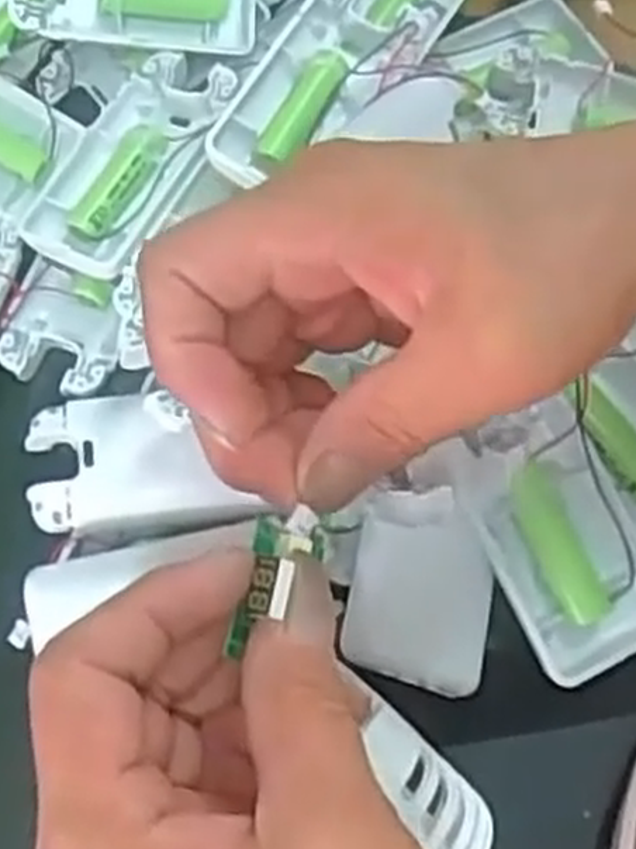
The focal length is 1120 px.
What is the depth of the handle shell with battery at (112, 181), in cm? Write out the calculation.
Edge pixels: (219, 63), (60, 266)
Physical span: about 9.4 cm
Span in the image = sqrt((219 - 60)^2 + (266 - 63)^2) = 258 px
Distance from the camera = focal length * physical span / span in the image = 1120 * 9.4 / 258 = 40.8 cm
